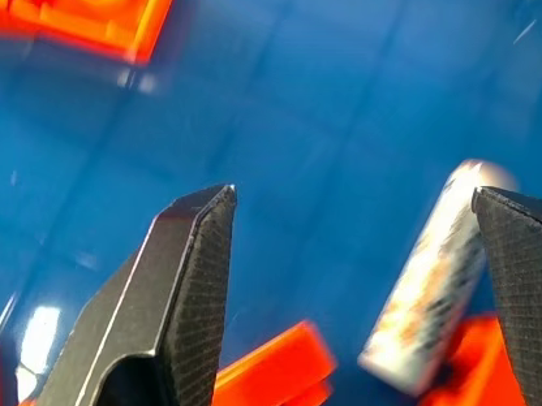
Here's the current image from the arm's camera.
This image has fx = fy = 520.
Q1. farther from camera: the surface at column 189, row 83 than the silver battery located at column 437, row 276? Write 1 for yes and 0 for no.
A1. 1

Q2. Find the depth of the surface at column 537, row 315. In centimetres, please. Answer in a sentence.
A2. Along the camera's viewing axis, the surface at column 537, row 315 is 7.8 centimetres out.

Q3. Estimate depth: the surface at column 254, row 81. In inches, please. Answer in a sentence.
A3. The distance from the camera to the surface at column 254, row 81 is 5.6 inches.

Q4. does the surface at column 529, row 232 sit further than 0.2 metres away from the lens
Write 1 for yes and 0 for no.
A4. 0

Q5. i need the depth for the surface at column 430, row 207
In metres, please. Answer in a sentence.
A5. The estimated depth of the surface at column 430, row 207 from the camera is 0.136 metres.

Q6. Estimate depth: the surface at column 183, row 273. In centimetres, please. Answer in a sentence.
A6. Seen from the camera, the surface at column 183, row 273 lies at a depth of 7.1 centimetres.

